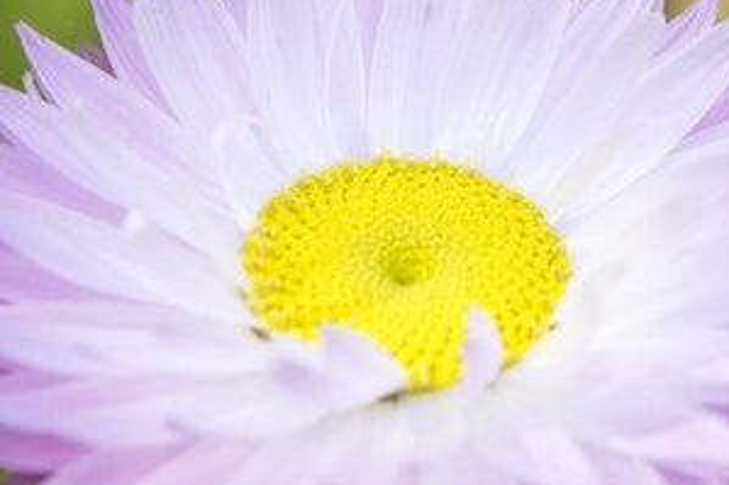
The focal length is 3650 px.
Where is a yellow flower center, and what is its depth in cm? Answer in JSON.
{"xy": [405, 261], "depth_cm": 14.0}
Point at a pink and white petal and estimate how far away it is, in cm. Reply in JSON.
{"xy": [308, 40], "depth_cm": 14.5}
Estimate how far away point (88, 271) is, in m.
0.13
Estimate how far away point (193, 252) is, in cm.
13.9
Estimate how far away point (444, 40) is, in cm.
14.5
